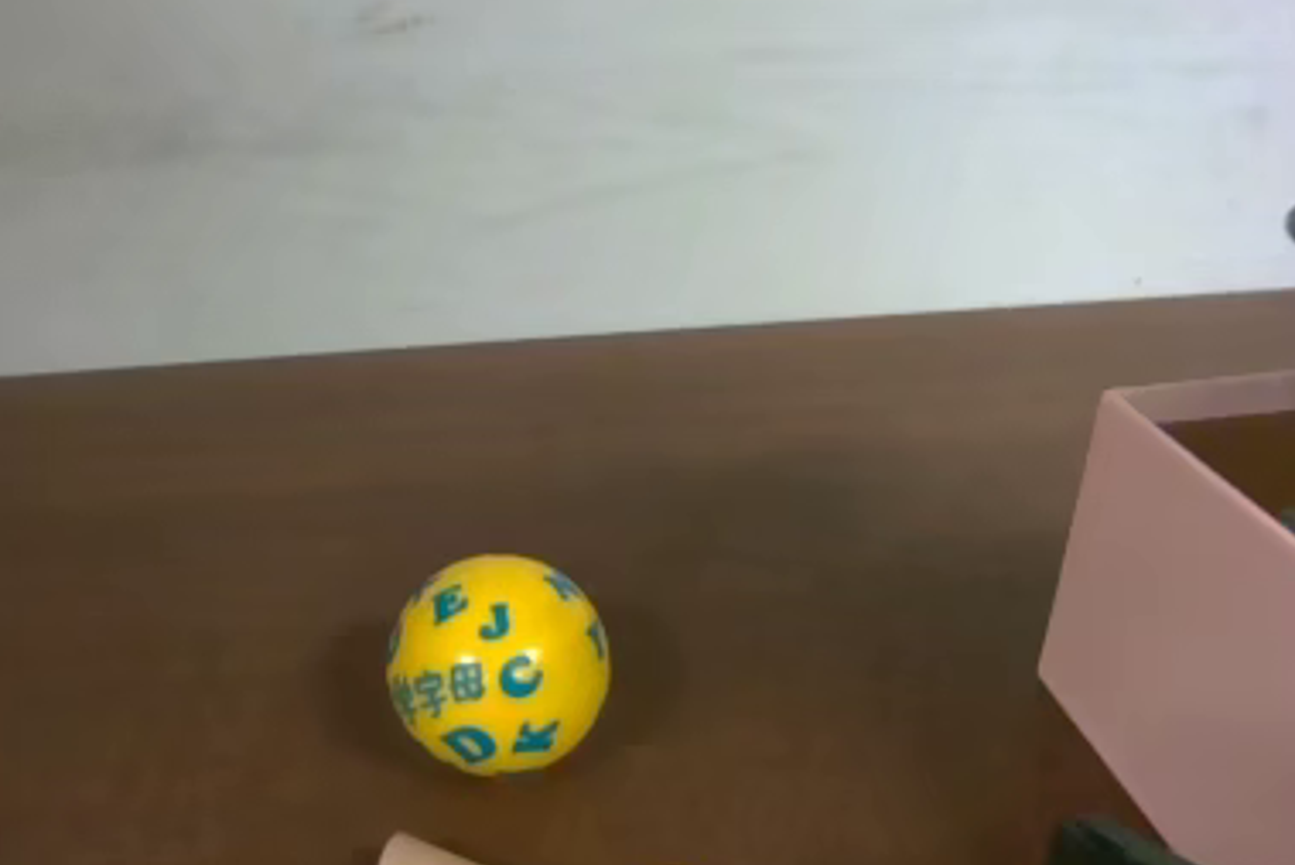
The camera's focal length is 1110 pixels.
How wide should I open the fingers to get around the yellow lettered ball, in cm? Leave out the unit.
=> 6.2
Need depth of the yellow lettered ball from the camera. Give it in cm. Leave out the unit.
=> 30.2
